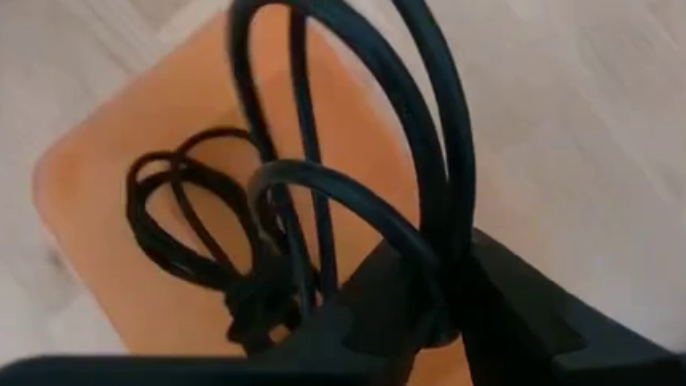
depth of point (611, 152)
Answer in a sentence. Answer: The distance between the lens and point (611, 152) is 21.3 cm.
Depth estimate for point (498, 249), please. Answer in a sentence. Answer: In camera coordinates, point (498, 249) has a depth of 9.2 cm.
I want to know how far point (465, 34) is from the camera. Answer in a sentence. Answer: From where the picture was taken, point (465, 34) is about 22.1 cm away.
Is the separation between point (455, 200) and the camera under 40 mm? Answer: no
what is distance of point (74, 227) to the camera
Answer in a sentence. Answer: From the lens, point (74, 227) is about 26.4 cm away.
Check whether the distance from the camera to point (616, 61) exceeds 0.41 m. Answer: no
